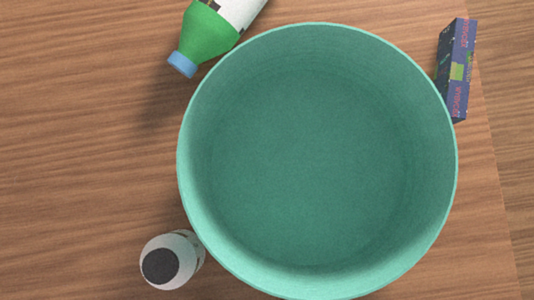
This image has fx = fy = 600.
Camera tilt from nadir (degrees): 5
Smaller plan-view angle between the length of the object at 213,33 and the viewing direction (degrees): 39
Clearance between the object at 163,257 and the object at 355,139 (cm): 2.0
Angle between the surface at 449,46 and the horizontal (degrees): 89
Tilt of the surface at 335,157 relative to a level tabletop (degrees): 0
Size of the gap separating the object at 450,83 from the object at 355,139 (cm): 2.8
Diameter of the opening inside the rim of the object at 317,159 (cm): 22.6
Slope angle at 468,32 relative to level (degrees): 0
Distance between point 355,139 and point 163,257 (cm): 24.6
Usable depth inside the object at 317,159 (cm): 14.6
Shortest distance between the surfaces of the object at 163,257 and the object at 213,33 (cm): 15.6
